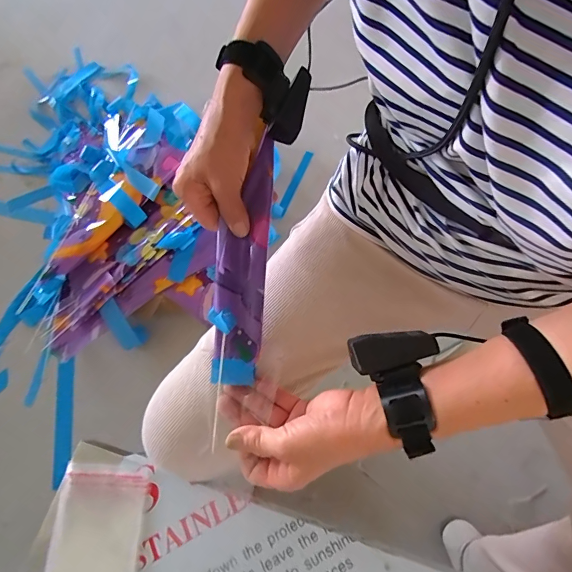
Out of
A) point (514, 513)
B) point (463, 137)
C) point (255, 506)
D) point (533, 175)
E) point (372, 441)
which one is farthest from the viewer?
point (514, 513)

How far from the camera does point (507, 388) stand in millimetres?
283

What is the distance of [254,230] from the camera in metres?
0.396

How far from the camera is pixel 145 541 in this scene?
1.360ft

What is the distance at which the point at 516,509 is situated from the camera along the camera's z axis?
77.1cm

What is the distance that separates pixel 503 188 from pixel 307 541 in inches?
15.11

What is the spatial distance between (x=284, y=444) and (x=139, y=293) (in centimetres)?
68.6

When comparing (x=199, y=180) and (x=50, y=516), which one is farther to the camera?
(x=50, y=516)

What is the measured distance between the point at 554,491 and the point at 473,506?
15.5 cm

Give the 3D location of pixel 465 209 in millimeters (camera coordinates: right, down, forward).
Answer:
(140, -59, 304)

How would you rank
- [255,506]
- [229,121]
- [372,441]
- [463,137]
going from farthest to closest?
[255,506] > [229,121] > [372,441] > [463,137]

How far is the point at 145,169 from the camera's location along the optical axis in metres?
0.946

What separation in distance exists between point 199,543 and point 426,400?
0.291 metres

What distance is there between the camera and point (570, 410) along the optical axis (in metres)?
0.282

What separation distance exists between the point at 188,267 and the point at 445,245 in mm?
666

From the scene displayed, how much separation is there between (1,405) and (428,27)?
110.2 cm

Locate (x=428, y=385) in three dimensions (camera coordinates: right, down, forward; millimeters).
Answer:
(113, 79, 311)

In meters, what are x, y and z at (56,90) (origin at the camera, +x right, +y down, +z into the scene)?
(-0.675, -0.576, 1.151)

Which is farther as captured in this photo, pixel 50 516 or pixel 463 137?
pixel 50 516

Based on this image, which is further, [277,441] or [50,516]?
[50,516]

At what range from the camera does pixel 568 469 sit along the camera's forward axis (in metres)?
0.451

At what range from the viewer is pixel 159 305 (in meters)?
0.896

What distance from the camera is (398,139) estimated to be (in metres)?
0.331
